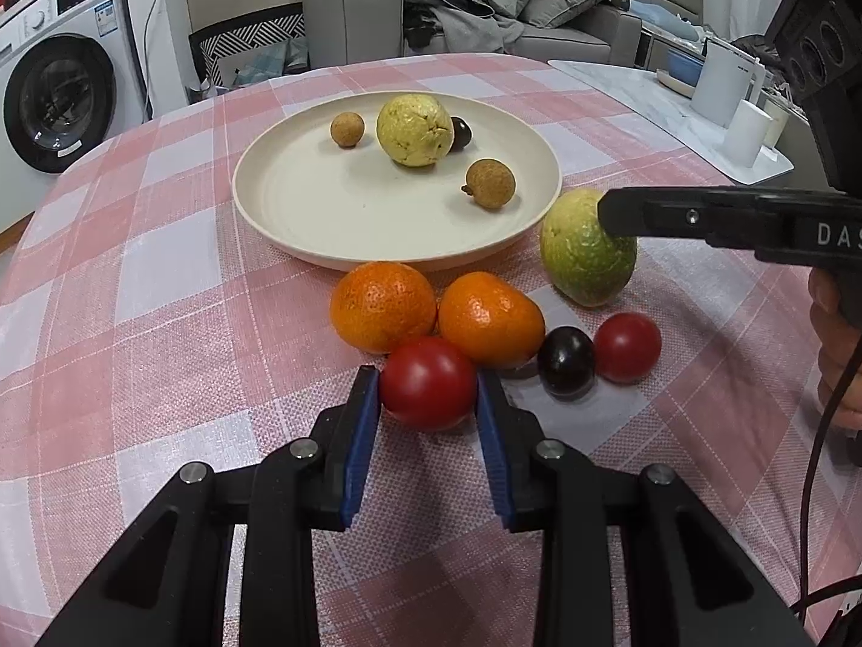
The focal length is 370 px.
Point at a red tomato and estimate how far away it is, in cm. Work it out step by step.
Pixel: (428, 381)
Edges: (394, 350), (462, 418)
Apparent size = √((462 - 394)² + (418 - 350)²) = 96 px
Real size ≈ 3.0 cm
Distance from the camera = focal length × real size / apparent size = 370 × 3.0 / 96 = 11.6 cm
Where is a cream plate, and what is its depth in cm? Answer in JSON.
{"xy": [338, 208], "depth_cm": 20.6}
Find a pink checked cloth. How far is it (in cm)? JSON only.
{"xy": [152, 337], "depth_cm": 14.6}
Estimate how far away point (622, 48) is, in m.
1.279
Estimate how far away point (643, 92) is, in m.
0.724
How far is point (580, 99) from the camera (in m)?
0.368
